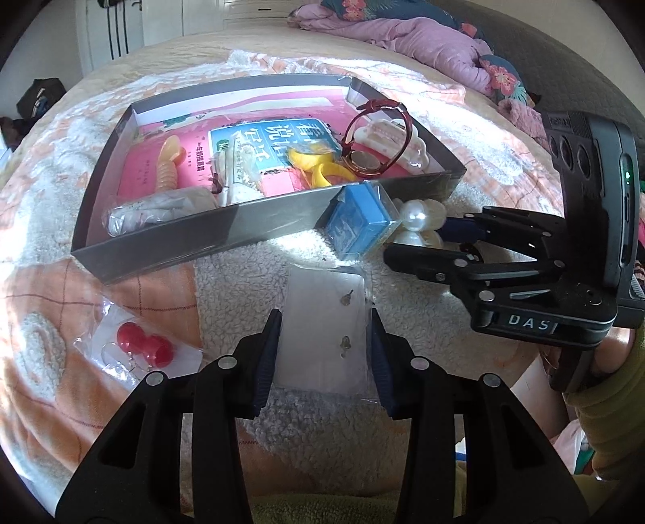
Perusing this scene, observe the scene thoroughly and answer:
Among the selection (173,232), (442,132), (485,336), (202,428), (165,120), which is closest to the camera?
(202,428)

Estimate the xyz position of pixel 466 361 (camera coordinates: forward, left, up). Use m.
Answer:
(0.129, -0.092, -0.066)

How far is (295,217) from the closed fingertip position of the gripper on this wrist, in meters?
0.06

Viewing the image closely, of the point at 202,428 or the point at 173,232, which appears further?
the point at 173,232

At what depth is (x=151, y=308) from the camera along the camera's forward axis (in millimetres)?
120

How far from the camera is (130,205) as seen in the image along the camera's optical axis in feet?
0.37

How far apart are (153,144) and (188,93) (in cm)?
8.4

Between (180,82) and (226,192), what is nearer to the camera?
(226,192)

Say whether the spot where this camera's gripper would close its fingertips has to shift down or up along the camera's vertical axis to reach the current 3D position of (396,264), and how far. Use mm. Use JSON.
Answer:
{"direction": "up", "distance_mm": 30}

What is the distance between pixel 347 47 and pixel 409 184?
0.90 m

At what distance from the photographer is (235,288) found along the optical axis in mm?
137

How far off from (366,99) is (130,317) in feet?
1.13

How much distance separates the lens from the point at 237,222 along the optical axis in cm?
13.0

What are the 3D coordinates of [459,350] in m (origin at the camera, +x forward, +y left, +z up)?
(0.132, -0.087, -0.059)

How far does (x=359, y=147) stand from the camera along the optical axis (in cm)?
22.9

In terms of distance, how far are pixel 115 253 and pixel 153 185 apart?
0.09 meters

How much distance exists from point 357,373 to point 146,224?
13.6 cm

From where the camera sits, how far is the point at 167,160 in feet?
0.53

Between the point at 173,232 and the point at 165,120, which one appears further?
the point at 165,120

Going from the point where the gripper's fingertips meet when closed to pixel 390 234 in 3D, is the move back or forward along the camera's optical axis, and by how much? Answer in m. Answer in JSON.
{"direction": "forward", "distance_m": 0.023}

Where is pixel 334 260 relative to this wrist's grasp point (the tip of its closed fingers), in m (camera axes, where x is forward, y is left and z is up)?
(0.027, -0.008, 0.033)

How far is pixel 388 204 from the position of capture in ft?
0.45

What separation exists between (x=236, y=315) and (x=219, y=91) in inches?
10.64

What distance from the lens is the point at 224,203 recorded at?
0.15 meters

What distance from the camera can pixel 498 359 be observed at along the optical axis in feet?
0.44

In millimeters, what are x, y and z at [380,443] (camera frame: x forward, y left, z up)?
(99, -30, -96)

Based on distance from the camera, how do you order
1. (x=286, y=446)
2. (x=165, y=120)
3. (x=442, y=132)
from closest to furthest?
(x=286, y=446) → (x=165, y=120) → (x=442, y=132)
